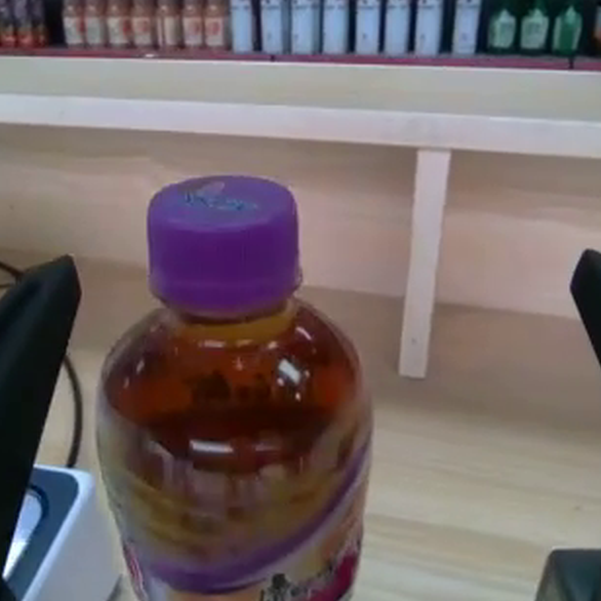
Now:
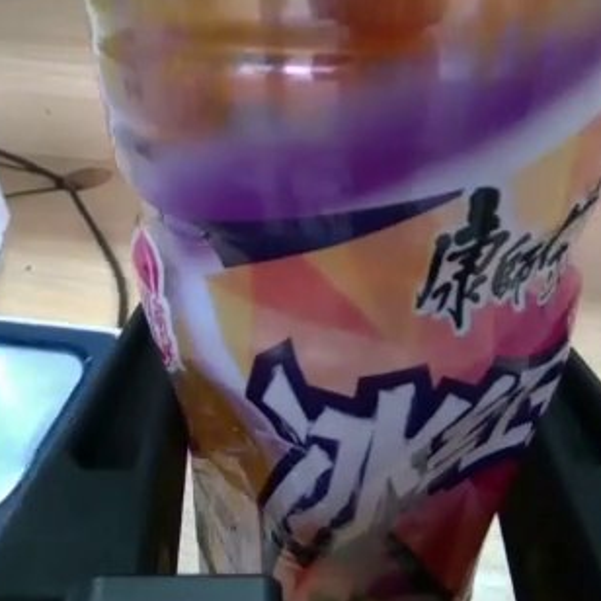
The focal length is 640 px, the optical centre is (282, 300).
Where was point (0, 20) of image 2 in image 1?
out of view
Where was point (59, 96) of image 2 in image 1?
[23, 195]
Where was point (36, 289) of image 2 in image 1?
out of view
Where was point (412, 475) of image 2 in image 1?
out of view
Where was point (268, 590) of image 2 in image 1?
on the gripper
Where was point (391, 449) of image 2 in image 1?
out of view
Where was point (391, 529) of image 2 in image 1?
out of view
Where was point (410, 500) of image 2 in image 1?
out of view
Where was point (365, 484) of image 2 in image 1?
out of view
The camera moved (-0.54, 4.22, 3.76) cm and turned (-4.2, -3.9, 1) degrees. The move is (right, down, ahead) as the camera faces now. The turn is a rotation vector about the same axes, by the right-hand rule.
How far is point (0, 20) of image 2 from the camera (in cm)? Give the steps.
Same point in image 1: out of view, so can't triangulate
Depth by eye ≈ 54.1 cm
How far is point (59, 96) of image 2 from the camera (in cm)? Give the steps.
Same point in image 1: (23, 195)
Lens distortion: small
With the camera's turn undone = (23, 195) rotated by (4.2, 3.9, -1) degrees = (67, 154)
Parallax in y = 154 − 96 = 58 px
Pixels from centre = 154 − 300 = -146 px
Depth = (focal length × move down − pixels from centre × move ahead) / parallax = (640 × 4.22 − (-146) × 3.76) / 58 = (2700.8 − (-548.96)) / 58 = 3249.76 / 58 = 56.0 cm
